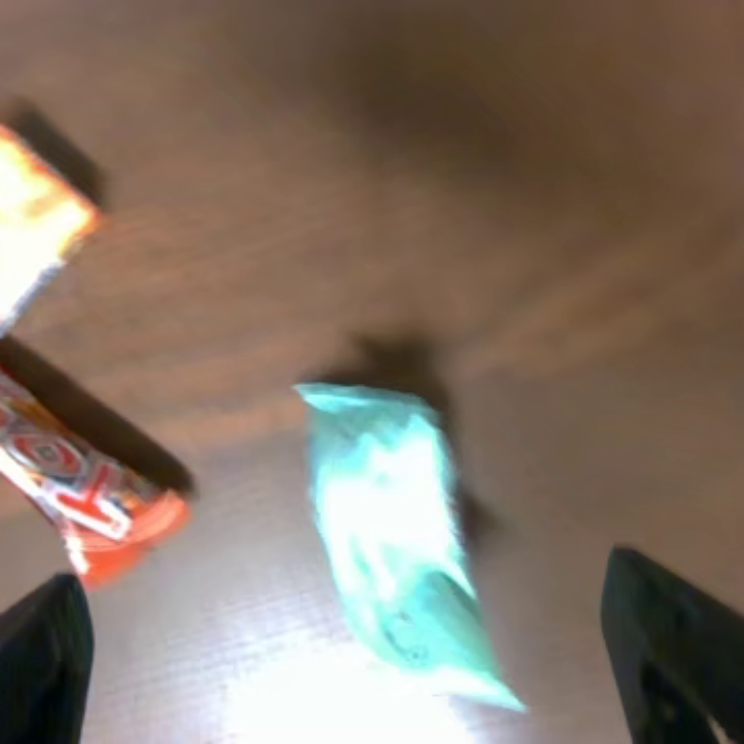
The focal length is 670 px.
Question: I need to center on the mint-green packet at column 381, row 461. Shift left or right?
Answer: For the mint-green packet at column 381, row 461, it's right.

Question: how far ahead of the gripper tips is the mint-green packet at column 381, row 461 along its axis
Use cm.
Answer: The mint-green packet at column 381, row 461 is 13 centimeters ahead.

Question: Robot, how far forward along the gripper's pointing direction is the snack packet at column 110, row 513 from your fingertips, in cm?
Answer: Estimated 14 centimeters.

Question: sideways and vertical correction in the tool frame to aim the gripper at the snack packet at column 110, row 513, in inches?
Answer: The sideways and vertical offset from the gripper's axis to the snack packet at column 110, row 513 is 3 inches to the left and 3 inches down.

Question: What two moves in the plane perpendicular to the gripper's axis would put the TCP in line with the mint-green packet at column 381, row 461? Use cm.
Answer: Move the gripper 2 centimeters to the right and 6 centimeters down.

